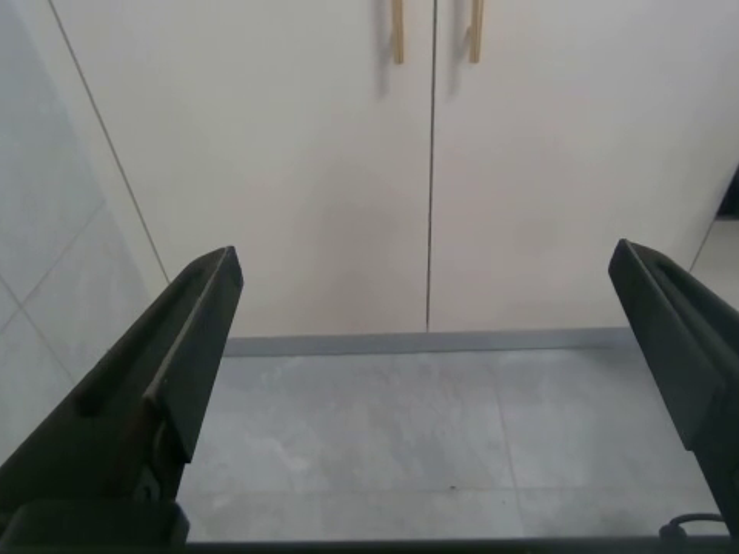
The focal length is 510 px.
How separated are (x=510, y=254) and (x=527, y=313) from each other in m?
0.14

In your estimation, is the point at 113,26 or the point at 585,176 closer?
the point at 113,26

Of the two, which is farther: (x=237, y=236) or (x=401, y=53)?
(x=237, y=236)

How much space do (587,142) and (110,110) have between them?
1.927ft

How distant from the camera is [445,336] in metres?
0.98

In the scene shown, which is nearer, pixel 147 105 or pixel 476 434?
pixel 147 105

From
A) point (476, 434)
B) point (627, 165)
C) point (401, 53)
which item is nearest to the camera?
point (401, 53)

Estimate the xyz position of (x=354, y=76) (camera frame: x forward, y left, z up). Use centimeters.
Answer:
(57.8, 1.7, 23.0)

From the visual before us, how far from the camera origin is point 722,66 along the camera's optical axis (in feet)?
1.83

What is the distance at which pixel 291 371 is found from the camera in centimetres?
100.8

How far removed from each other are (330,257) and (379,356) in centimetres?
31.7

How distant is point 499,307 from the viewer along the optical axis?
840 millimetres

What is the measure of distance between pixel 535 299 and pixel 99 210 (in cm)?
66.2

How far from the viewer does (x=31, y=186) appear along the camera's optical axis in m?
0.56

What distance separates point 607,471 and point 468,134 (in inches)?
23.46

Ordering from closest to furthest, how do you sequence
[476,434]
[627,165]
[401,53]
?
[401,53], [627,165], [476,434]

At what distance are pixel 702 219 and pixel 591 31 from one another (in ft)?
1.12

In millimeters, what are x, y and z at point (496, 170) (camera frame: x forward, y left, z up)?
(657, -167, 141)

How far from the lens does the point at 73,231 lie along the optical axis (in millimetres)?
628

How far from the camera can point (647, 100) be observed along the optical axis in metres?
0.59

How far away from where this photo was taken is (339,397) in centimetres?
95.7

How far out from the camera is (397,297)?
2.722 ft

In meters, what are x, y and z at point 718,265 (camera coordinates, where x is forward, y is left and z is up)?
(0.759, -0.544, 0.018)
